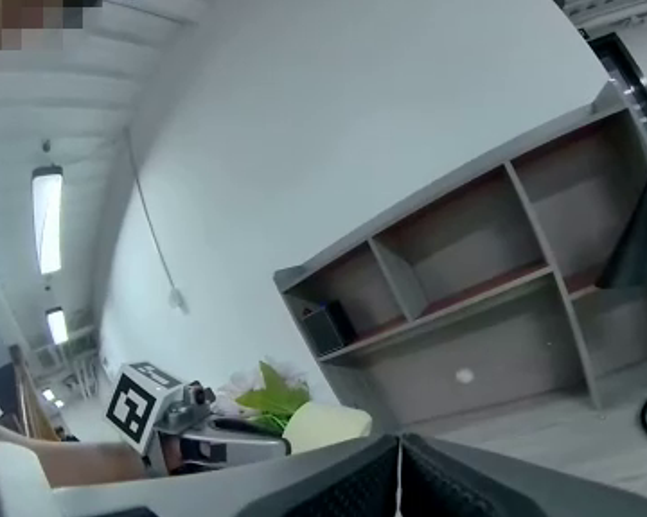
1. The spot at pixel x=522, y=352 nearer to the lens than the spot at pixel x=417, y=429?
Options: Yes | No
Yes
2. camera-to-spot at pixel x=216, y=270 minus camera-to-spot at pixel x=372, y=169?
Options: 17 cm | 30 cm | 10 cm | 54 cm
54 cm
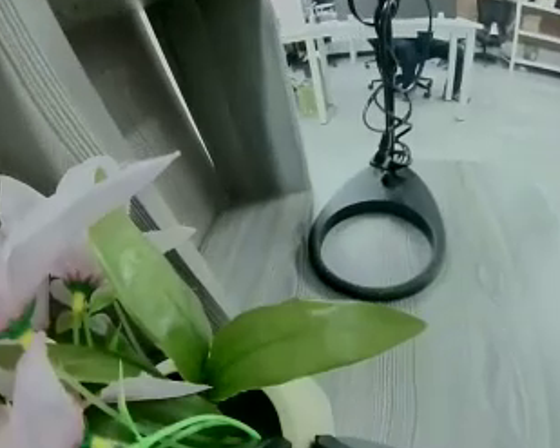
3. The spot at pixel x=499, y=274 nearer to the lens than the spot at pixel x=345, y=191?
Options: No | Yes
Yes
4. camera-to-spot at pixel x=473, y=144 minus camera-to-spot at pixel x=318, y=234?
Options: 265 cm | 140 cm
140 cm
